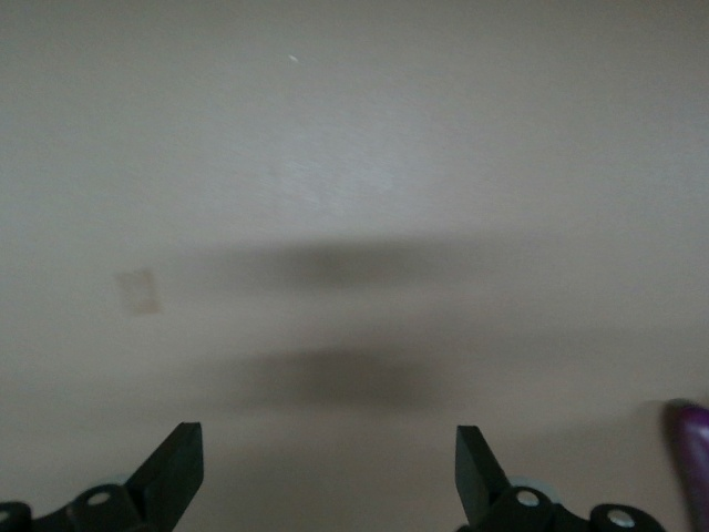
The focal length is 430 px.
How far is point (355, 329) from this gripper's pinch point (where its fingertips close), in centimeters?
11.9

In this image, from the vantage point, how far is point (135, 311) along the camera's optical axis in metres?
0.274

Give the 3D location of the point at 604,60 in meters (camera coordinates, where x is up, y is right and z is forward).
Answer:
(0.130, 0.152, 0.263)

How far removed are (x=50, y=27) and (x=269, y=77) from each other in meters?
0.130

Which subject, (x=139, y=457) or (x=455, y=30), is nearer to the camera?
(x=455, y=30)

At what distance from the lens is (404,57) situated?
0.259 m

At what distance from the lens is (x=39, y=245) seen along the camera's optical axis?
0.875 feet

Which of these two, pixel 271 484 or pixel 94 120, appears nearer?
pixel 94 120

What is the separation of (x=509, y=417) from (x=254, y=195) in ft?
0.734

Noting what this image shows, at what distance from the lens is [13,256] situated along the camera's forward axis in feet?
0.876

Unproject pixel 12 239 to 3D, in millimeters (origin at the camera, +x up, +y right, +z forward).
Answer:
(19, -215, 266)

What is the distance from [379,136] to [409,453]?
211 millimetres

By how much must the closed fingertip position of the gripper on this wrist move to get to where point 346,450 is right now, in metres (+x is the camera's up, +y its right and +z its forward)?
(-0.060, 0.002, 0.126)

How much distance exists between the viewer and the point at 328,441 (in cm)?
29.0

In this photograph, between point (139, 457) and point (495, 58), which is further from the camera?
point (139, 457)

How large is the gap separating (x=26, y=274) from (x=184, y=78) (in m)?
0.159

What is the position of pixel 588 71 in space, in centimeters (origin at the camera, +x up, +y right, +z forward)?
(12.4, 14.3, 26.4)

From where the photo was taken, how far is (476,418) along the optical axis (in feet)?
0.953

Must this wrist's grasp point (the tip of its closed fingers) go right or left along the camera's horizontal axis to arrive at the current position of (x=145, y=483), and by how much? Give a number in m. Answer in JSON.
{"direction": "left", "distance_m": 0.046}

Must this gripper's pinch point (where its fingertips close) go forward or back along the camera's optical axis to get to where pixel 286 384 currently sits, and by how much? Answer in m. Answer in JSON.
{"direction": "forward", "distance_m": 0.119}

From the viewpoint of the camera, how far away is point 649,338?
287 millimetres

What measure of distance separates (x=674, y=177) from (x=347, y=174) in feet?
0.690

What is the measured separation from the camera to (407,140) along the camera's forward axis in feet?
0.872

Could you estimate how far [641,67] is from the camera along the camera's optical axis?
0.264m

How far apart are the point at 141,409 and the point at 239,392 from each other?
66mm
